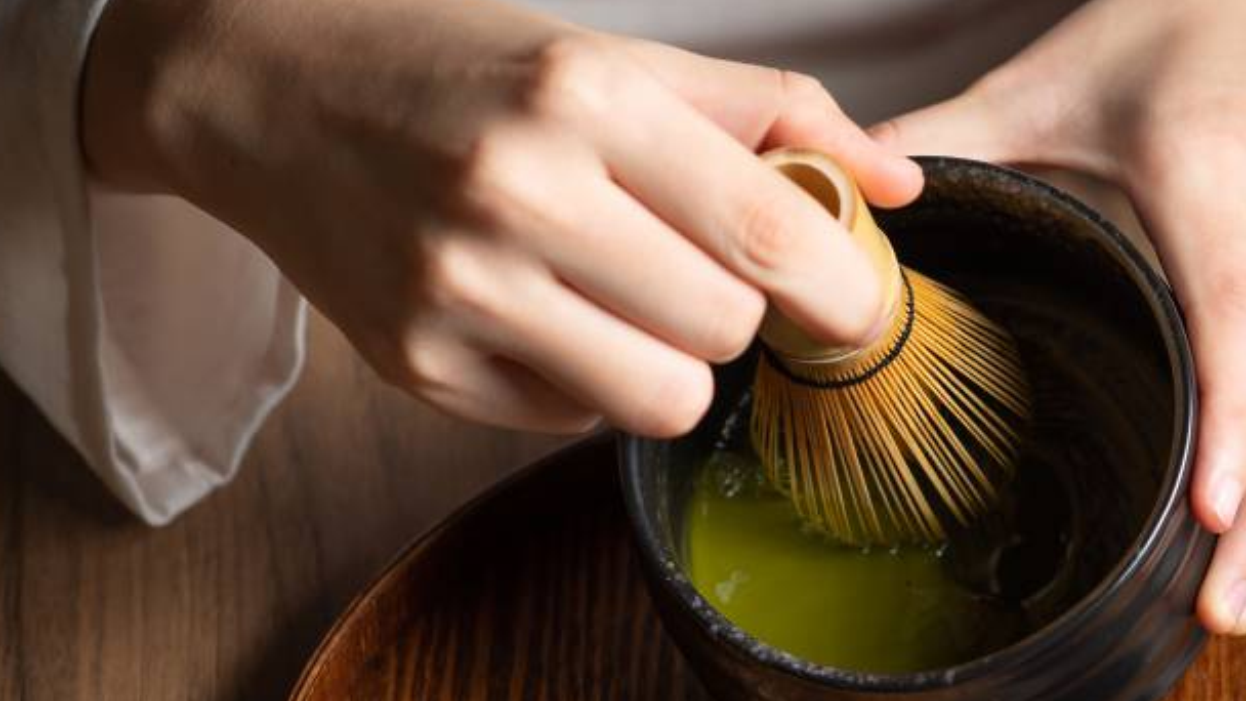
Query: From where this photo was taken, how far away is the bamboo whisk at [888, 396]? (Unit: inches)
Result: 23.8 in
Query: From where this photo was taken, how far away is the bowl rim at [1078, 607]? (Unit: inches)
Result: 21.8 in
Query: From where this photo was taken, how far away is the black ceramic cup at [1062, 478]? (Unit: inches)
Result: 25.1 in
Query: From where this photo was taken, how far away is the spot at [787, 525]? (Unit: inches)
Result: 24.8 in
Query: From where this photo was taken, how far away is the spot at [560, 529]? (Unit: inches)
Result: 27.2 in
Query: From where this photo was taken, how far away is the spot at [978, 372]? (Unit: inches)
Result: 24.5 in
